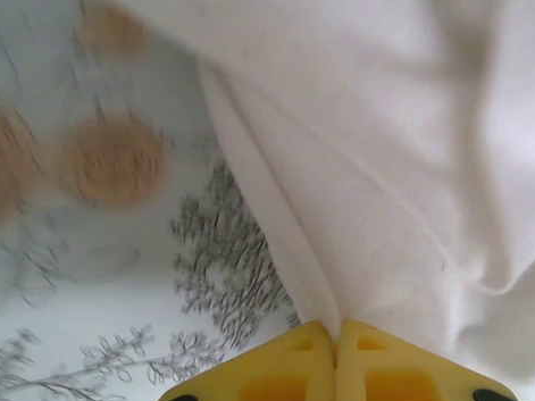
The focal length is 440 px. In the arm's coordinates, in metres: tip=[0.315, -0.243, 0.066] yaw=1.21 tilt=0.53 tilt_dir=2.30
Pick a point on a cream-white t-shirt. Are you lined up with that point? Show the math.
Cream-white t-shirt: at (436, 136)
Spot straight below the gripper: (305, 306)
Offset right in the image ≈ 0.047 m
Offset up in the image ≈ 0.049 m
Image right, in the arm's axes = (cos(yaw), sin(yaw)) = (cos(1.21), sin(1.21)) = (0.353, 0.936)
Image up, in the arm's axes = (-sin(yaw), cos(yaw)) = (-0.936, 0.353)
Move = offset right × image right + offset up × image up = 0.047 × (0.353, 0.936) + 0.049 × (-0.936, 0.353) = (-0.029, 0.061) m
New position = tip + move = (0.315, -0.243) + (-0.029, 0.061) = (0.286, -0.182) m
Length of the move = √((-0.029)² + 0.061²) = 0.068 m
Lined up (within 0.02 m)? 0.068 ≥ 0.02, so no
